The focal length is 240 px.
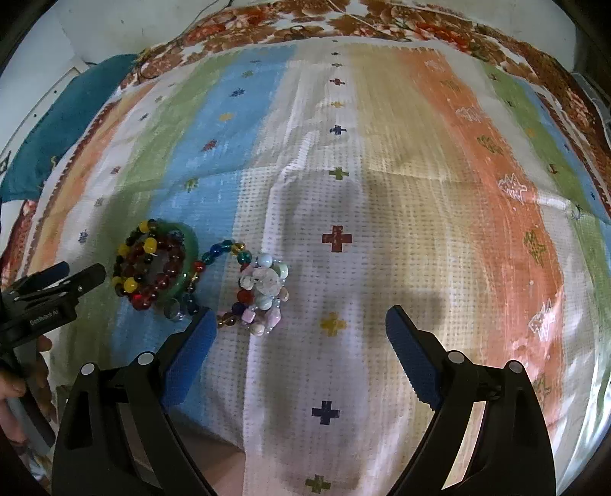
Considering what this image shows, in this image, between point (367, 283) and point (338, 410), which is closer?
point (338, 410)

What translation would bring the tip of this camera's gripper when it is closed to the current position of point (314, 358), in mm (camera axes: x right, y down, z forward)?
(5, 30, 5)

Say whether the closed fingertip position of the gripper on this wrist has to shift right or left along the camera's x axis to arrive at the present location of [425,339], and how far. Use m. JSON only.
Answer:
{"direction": "right", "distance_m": 0.048}

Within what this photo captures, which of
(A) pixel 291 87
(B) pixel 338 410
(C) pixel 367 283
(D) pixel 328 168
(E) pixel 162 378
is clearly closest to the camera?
(E) pixel 162 378

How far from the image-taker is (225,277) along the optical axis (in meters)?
0.165

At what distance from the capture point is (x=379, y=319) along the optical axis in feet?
0.456

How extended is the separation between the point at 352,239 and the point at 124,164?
33.8 centimetres

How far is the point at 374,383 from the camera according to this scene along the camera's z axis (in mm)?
123

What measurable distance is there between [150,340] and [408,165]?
0.870 ft

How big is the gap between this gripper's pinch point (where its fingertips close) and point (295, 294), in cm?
2.5

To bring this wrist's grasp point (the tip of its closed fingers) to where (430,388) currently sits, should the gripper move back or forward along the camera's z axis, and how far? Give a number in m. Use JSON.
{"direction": "back", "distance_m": 0.066}

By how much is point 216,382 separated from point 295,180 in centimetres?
16.6

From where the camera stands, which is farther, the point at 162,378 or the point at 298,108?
the point at 298,108

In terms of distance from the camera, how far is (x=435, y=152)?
7.27 inches

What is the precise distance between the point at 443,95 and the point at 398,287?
29.3 cm

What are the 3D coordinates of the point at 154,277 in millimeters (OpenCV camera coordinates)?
(-128, 24, 170)

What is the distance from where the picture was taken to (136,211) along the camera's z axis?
8.38 inches

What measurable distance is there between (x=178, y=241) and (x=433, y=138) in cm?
26.1

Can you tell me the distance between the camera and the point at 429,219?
0.520ft

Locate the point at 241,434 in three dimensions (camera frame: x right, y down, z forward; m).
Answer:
(-0.043, 0.125, 0.118)

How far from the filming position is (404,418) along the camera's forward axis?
0.110m

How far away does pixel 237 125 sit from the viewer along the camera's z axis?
0.237 meters

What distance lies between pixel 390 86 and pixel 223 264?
11.62 inches

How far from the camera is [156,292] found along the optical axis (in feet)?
0.516

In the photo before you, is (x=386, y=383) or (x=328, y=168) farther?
(x=328, y=168)

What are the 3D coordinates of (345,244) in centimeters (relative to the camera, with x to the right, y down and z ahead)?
(2.8, -0.4, 16.0)

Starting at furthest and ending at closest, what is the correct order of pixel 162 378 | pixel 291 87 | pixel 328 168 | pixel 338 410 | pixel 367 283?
pixel 291 87 → pixel 328 168 → pixel 367 283 → pixel 338 410 → pixel 162 378
